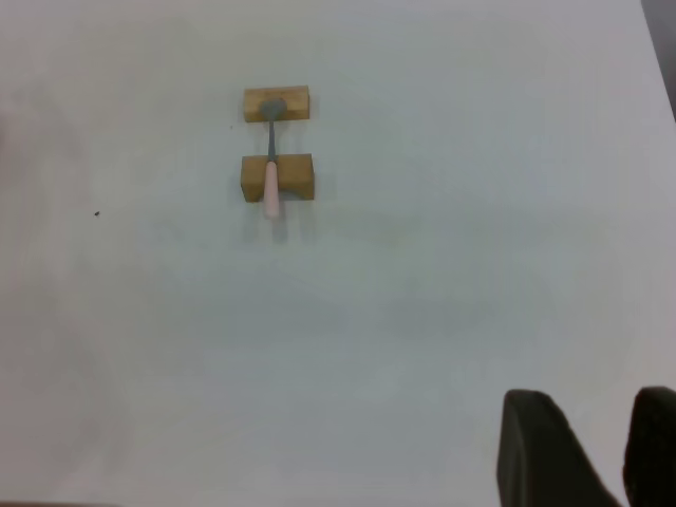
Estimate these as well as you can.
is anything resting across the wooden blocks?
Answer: yes, a utensil with a pinkish handle is lying across them.
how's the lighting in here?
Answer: soft and even, a little dim
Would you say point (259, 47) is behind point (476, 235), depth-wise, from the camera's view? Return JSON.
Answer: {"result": true}
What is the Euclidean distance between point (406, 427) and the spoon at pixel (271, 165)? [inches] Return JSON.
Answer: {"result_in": 9.2}
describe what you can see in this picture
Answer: a pale, mostly empty tabletop is seen from above, with two brown wooden blocks toward the upper left. a spoon-like utensil with a grey head and a pink handle lies across both blocks. two dark gripper fingers poke in at the bottom right corner.
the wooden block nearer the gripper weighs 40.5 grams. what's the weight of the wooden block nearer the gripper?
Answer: 40.5 grams
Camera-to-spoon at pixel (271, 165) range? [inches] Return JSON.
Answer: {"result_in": 20.9}
